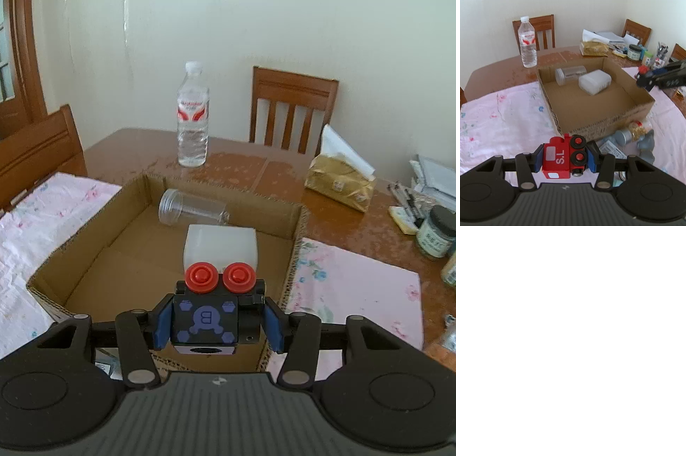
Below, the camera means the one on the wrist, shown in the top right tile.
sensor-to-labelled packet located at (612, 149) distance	26.8 cm
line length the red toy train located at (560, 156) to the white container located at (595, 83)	26.2 cm
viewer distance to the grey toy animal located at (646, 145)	24.0 cm
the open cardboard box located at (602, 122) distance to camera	23.2 cm
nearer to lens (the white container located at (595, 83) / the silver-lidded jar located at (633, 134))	The silver-lidded jar
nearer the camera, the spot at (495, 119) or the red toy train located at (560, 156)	The red toy train located at (560, 156)
